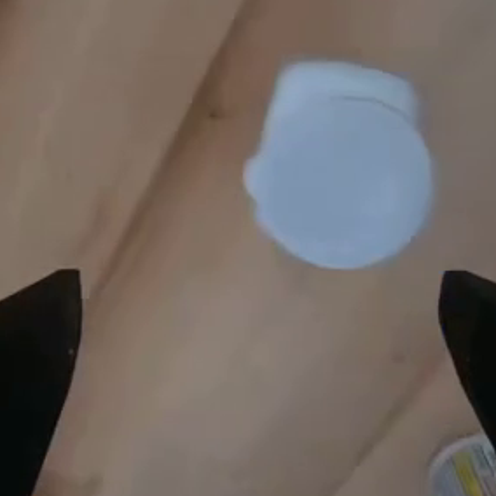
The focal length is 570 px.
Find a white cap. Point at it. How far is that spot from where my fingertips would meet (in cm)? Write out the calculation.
Where the fingertips would meet: at (271, 297), depth ≈ 11.0 cm
White cap: at (341, 166), depth ≈ 12.3 cm
Forward = object depth - fingertip depth = 12.3 - 11.0 = 1.3 cm
Right of the fingertips ≈ 1.6 cm
Down from the fingertips ≈ -2.6 cm
Distance = √(forward² + right² + down²) = √(1.3² + 1.6² + (-2.6)²) = 3.3 cm
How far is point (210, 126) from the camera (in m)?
0.208
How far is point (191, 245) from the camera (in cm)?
22.4
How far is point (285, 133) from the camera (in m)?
0.125
